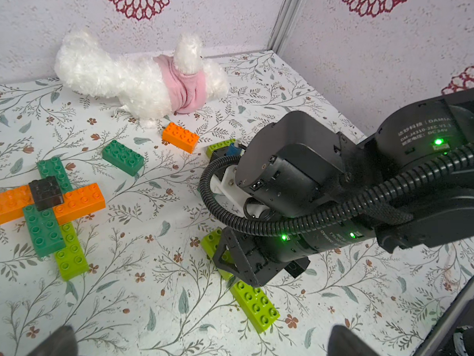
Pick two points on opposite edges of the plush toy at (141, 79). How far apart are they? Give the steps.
Actual span ~ 29.7 cm
Edge pixels: (58, 76), (227, 83)
Span in the image = sqrt((227 - 58)**2 + (83 - 76)**2) = 169 px
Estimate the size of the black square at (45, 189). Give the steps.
Actual span ~ 3.7 cm
Edge pixels: (42, 178), (50, 207)
Span in the image = sqrt((50 - 42)**2 + (207 - 178)**2) = 30 px
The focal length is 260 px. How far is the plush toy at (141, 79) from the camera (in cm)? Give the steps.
Depth = focal length * actual span / span in the image = 260 * 29.7 / 169 = 45.7 cm
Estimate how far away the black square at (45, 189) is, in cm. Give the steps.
Depth = focal length * actual span / span in the image = 260 * 3.7 / 30 = 32.1 cm
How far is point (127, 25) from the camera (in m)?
0.59
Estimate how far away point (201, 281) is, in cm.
37.2
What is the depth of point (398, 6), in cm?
58.8
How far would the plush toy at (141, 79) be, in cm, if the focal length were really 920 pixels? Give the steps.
Depth = focal length * actual span / span in the image = 920 * 29.7 / 169 = 161.7 cm
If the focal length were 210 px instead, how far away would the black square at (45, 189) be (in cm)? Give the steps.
Depth = focal length * actual span / span in the image = 210 * 3.7 / 30 = 25.9 cm
